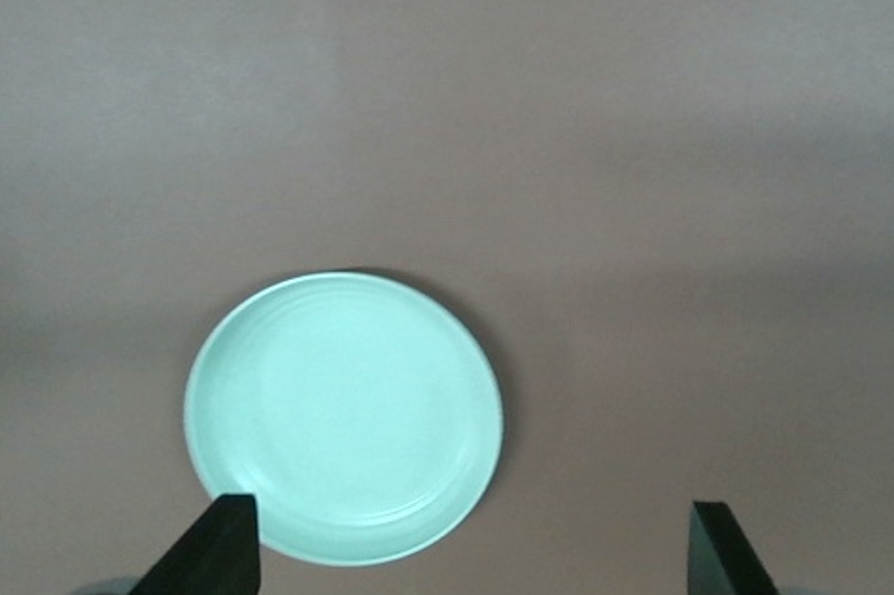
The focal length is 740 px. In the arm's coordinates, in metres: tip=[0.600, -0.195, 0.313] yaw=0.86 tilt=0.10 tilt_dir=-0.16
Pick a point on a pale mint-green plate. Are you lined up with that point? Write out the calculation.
Pale mint-green plate: pixel (341, 399)
Spot straight below the gripper: (481, 279)
Offset right in the picture ~ -0.095 m
Offset up in the picture ~ -0.078 m
Picture right, in the arm's axes = (cos(yaw), sin(yaw)) = (cos(0.86), sin(0.86)) = (0.652, 0.758)
Picture up, in the arm's axes = (-sin(yaw), cos(yaw)) = (-0.758, 0.652)
Move = offset right * picture right + offset up * picture up = -0.095 * (0.652, 0.758) + (-0.078) * (-0.758, 0.652) = (-0.003, -0.123) m
New position = tip + move = (0.600, -0.195) + (-0.003, -0.123) = (0.597, -0.318) m
Length of the move = sqrt((-0.003)**2 + (-0.123)**2) = 0.123 m
Lined up (within 0.02 m)? 0.123 >= 0.02, so no
